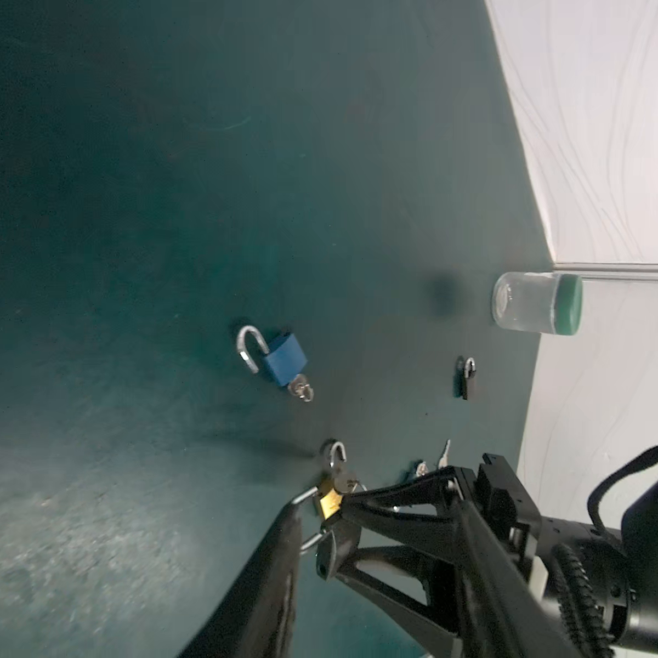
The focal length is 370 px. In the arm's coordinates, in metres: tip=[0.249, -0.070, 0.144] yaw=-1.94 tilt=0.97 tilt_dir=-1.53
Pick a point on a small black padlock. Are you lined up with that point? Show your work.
Small black padlock: at (468, 379)
Spot straight below the gripper: (133, 405)
Offset right in the image ≈ 0.385 m
Offset up in the image ≈ -0.078 m, after correcting for the viewing angle (in raw pixels, the point is above the landing spot)
Image right, in the arm's axes = (cos(yaw), sin(yaw)) = (cos(-1.94), sin(-1.94)) = (-0.361, -0.933)
Image up, in the arm's axes = (-sin(yaw), cos(yaw)) = (0.933, -0.361)
Move = offset right × image right + offset up × image up = 0.385 × (-0.361, -0.933) + (-0.078) × (0.933, -0.361) = (-0.212, -0.331) m
Goal = tip + move = (0.249, -0.070) + (-0.212, -0.331) = (0.037, -0.401) m
Length of the move = √((-0.212)² + (-0.331)²) = 0.393 m
Lined up (within 0.02 m)? 0.393 ≥ 0.02, so no
